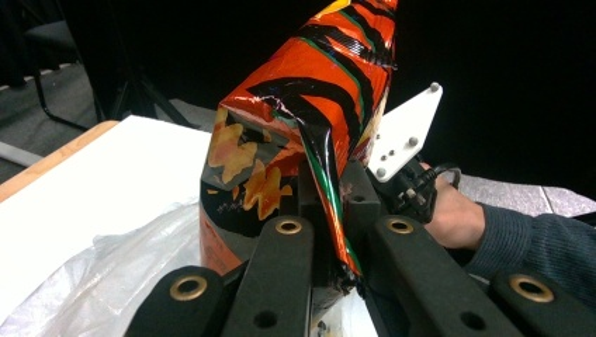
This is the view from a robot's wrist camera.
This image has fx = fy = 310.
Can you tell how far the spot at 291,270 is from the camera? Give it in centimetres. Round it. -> 6 centimetres
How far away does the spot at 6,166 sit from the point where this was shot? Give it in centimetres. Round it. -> 131 centimetres
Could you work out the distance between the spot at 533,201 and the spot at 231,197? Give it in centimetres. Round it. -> 162 centimetres
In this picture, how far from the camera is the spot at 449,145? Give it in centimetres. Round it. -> 122 centimetres
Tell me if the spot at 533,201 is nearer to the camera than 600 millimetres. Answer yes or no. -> No
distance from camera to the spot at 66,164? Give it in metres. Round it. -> 0.44 metres
